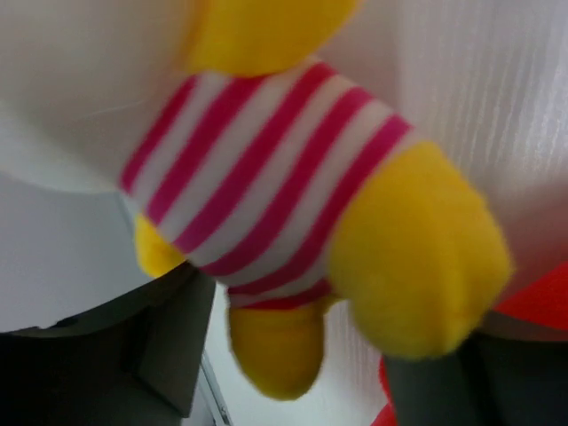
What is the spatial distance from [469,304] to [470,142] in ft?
0.220

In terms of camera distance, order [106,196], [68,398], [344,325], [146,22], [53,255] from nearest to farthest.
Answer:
[68,398]
[146,22]
[344,325]
[53,255]
[106,196]

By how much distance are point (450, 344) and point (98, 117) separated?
4.02 inches

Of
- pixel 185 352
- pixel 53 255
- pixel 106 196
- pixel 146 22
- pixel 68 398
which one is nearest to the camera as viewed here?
pixel 68 398

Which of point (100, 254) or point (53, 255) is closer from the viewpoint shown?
point (53, 255)

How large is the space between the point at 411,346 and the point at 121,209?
0.241 m

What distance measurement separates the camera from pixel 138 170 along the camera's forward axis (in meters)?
0.099

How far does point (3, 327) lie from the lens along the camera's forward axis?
0.200 m

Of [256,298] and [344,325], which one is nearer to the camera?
[256,298]

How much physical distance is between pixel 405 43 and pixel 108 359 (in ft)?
0.389

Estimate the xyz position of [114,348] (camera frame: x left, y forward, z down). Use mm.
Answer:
(33, 65, 26)

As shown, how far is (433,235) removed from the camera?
76 millimetres

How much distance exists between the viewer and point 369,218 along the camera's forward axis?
0.261 ft

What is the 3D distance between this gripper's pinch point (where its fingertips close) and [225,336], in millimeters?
122

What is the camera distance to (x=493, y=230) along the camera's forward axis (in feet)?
0.260

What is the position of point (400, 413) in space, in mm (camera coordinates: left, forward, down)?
(-34, 103, 60)

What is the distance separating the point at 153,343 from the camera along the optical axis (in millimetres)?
82

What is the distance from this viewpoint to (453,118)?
11.8 centimetres

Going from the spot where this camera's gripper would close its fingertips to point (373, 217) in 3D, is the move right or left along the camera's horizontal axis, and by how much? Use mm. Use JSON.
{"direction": "right", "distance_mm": 18}

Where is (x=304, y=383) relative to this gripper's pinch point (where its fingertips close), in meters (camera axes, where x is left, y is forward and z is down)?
(-0.004, -0.037, 0.036)

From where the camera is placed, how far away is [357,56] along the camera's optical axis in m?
0.118

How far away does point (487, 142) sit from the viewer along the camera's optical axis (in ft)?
0.389

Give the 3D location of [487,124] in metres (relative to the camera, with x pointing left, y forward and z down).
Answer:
(-0.067, 0.115, -0.030)

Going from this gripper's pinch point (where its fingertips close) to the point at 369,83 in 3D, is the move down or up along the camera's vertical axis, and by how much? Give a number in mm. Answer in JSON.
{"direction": "up", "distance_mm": 65}

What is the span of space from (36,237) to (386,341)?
222 millimetres

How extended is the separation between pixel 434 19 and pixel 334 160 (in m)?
0.064

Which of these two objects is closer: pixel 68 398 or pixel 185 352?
pixel 68 398
